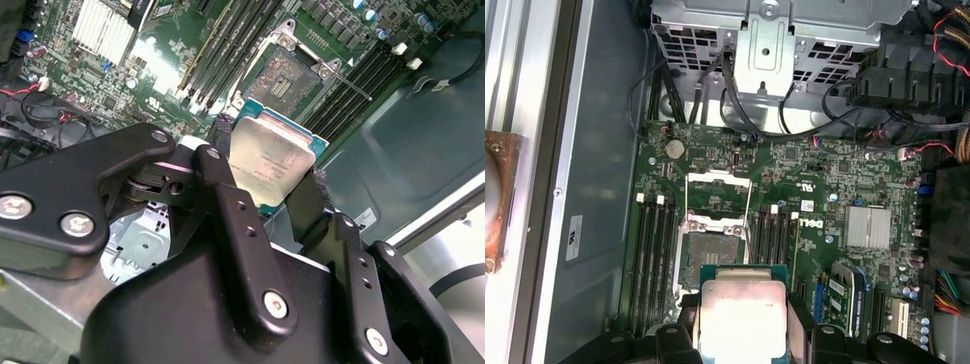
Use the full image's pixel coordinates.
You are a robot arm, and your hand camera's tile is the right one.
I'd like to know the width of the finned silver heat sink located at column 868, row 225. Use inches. 1.8 inches.
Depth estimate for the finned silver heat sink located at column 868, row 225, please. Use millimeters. 307 millimeters.
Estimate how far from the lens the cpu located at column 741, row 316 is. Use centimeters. 15.0 centimeters.
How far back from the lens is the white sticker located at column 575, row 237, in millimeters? 208 millimeters.
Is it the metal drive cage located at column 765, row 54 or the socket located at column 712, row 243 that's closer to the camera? The metal drive cage.
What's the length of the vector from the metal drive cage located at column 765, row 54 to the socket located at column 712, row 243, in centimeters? 18.6 centimeters.
